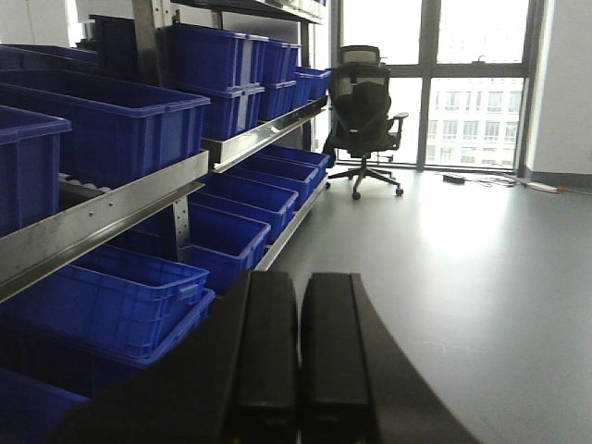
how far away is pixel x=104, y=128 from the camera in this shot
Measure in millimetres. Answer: 928 millimetres
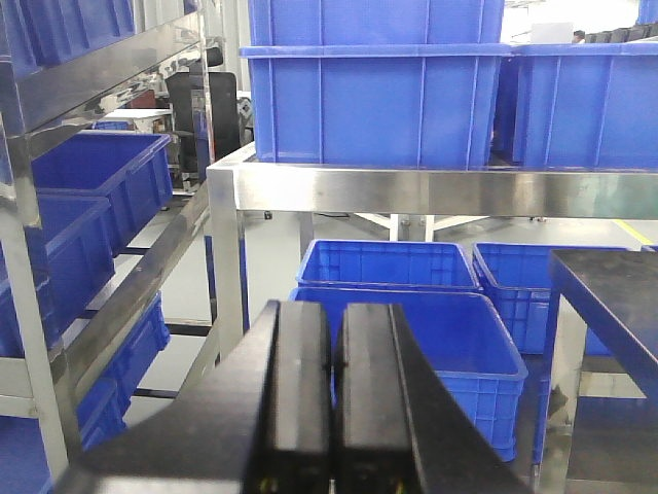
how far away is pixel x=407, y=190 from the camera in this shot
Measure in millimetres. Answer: 640 millimetres
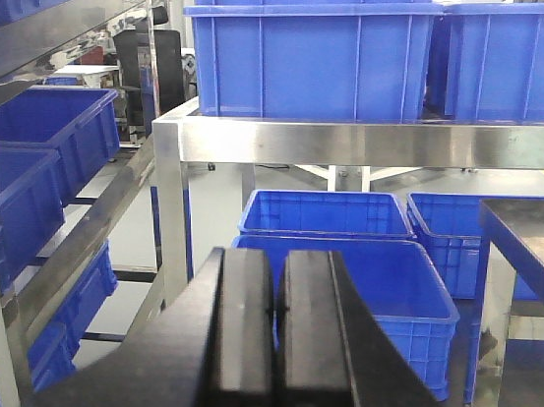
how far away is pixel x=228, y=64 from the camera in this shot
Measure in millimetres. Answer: 682 millimetres
